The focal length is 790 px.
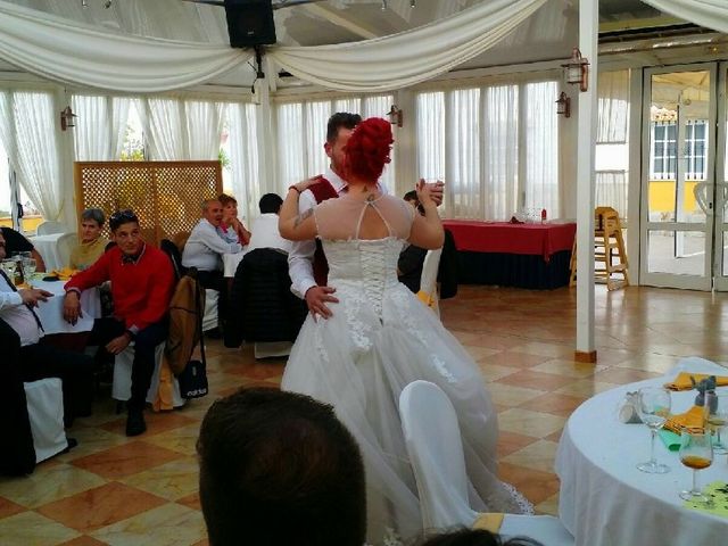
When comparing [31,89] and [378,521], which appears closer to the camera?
[378,521]

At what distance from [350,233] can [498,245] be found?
7120 millimetres

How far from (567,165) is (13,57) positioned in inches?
281

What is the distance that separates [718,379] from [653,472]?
0.97m

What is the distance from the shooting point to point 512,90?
1068 centimetres

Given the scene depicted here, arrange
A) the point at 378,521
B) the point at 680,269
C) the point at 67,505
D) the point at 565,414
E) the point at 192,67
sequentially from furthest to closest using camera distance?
1. the point at 680,269
2. the point at 192,67
3. the point at 565,414
4. the point at 67,505
5. the point at 378,521

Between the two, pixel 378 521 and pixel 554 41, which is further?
pixel 554 41

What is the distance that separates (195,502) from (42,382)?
117 centimetres

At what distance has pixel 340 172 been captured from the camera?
3.28m

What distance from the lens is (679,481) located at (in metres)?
1.97

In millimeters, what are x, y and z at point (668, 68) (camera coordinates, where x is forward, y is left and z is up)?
(9438, -3620, 2429)

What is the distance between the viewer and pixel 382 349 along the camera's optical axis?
3.04 metres

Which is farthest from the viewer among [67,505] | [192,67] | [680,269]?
[680,269]

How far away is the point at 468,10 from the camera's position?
5.64 m

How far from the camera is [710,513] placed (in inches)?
70.7

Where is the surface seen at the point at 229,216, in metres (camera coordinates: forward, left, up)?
(7.50, 1.27, 0.53)

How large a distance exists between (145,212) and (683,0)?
5.90 meters

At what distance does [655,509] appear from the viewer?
73.6 inches

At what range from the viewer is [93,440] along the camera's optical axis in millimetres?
4594

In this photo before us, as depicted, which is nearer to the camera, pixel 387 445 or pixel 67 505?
pixel 387 445

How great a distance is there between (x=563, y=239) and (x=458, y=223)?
1.37m

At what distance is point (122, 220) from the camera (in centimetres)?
482

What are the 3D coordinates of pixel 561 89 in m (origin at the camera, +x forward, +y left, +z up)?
(10.26, -2.55, 2.38)
